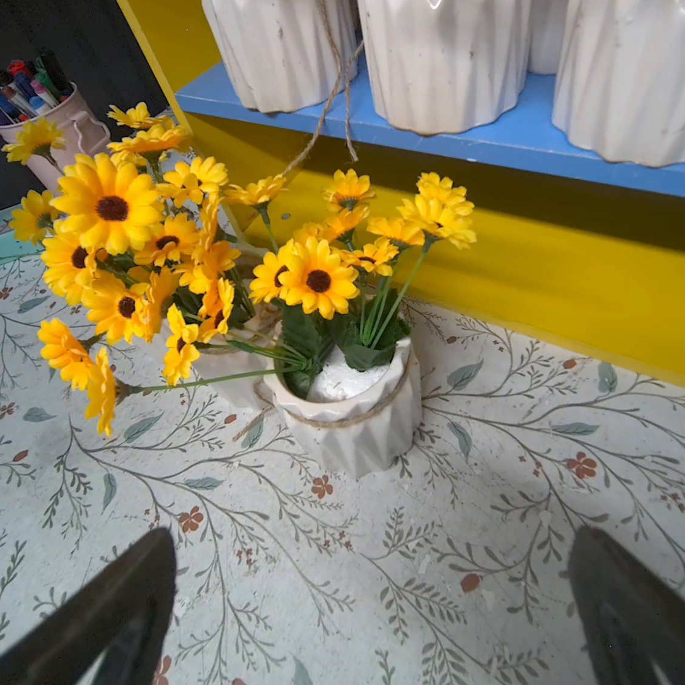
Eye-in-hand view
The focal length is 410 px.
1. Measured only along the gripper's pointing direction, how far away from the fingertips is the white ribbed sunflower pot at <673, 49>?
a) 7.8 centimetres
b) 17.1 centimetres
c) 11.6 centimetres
c
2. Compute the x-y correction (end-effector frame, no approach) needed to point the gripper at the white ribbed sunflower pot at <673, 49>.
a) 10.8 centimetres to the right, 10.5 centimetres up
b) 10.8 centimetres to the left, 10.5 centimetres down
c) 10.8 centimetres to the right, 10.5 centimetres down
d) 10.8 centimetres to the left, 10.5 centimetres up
a
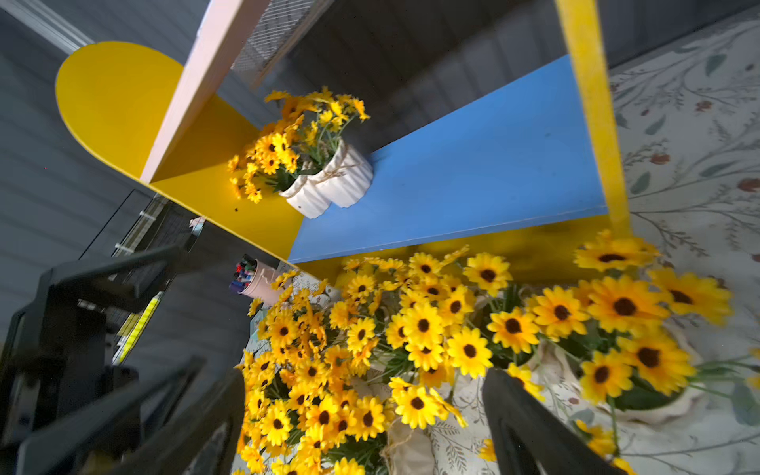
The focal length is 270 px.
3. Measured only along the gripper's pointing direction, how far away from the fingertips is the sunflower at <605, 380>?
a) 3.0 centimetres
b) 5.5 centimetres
b
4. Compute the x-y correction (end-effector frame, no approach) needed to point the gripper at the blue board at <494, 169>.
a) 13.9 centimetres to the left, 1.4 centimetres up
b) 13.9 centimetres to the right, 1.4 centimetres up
b
